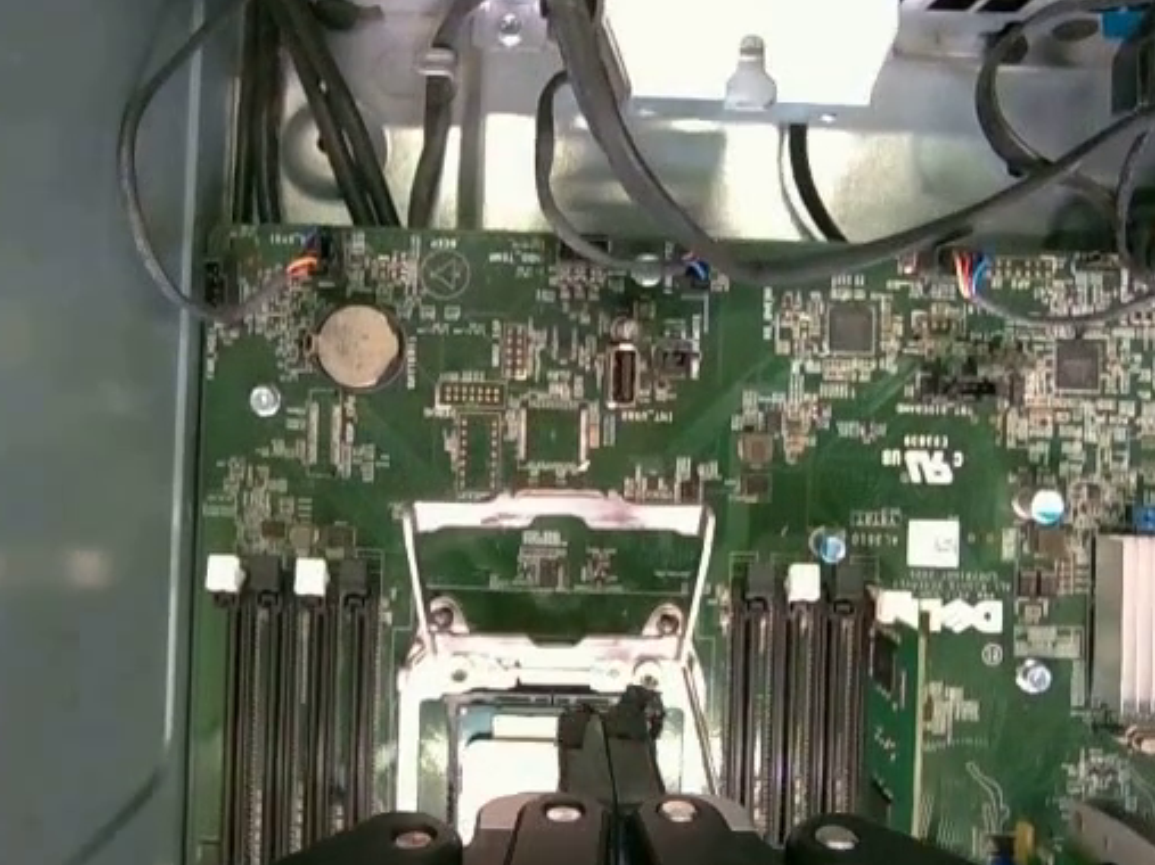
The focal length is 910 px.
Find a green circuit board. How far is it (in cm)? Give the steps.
Pixel: (433, 379)
Opposite edges: (199, 557), (1096, 557)
Size in the image = 1096 - 199 = 897 px
Actual size: about 22.1 cm
Depth = focal length * actual size / size in the image = 910 * 22.1 / 897 = 22.4 cm
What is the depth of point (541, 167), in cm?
22.8
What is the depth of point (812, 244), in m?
0.229
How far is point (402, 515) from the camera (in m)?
0.225
